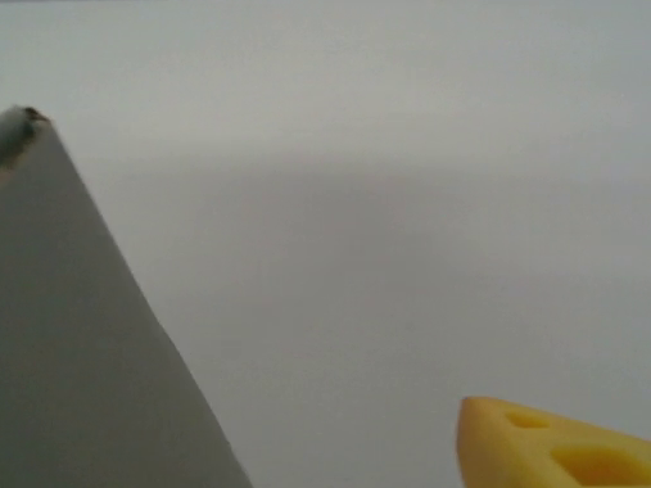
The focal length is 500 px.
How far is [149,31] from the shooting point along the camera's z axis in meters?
0.453

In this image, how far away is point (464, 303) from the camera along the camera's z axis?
0.256 meters

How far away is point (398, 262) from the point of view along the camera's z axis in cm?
27.4

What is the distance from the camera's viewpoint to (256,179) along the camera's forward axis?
1.069ft

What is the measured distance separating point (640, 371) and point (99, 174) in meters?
0.344

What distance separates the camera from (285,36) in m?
0.413

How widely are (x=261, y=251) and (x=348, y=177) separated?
0.237ft

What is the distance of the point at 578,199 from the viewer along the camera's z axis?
0.920ft

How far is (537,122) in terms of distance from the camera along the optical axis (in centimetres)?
31.7

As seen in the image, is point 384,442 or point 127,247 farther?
point 127,247

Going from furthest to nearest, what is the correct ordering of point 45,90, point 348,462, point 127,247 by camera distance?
point 45,90
point 127,247
point 348,462

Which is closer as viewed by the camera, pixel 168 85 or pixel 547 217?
pixel 547 217

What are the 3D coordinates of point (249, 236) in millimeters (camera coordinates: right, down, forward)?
(-46, -4, 300)

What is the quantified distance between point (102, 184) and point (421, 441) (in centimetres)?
26.8

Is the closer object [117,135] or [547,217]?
[547,217]

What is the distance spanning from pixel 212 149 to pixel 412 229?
0.506ft

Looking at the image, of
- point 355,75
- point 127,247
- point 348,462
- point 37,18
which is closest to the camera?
point 348,462

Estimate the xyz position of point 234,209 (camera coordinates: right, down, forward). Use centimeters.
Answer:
(-5.8, -2.2, 31.4)

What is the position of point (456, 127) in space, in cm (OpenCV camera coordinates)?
(8.4, -7.5, 32.5)

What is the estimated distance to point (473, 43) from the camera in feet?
1.214

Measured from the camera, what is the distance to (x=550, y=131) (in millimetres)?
311

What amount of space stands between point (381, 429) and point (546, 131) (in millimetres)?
207

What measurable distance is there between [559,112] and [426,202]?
109 mm
